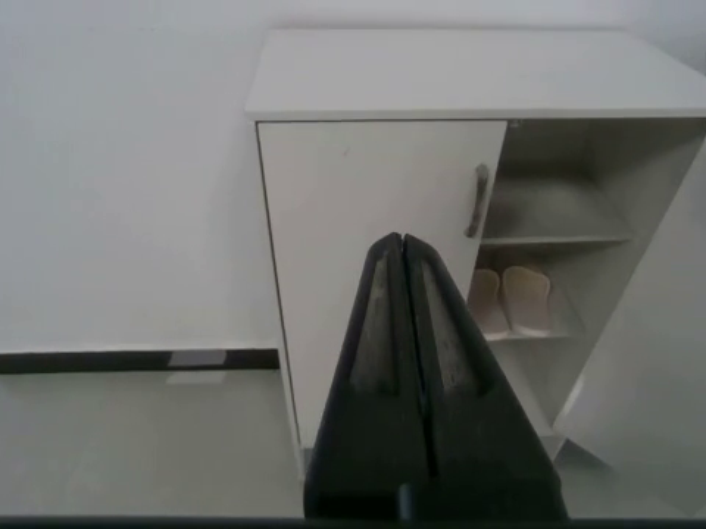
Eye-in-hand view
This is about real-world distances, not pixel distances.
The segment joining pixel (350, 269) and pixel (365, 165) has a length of 15.6 centimeters.
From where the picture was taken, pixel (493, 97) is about 53.7 centimeters away.
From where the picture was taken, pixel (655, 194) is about 67.0 centimeters away.
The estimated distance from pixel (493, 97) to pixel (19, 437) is 119.2 centimeters.
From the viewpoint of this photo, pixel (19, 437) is 107.0 centimeters away.
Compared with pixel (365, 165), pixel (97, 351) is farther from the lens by 60.7 centimeters.
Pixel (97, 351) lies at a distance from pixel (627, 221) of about 115.2 centimeters.
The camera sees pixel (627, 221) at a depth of 73.9 centimeters.
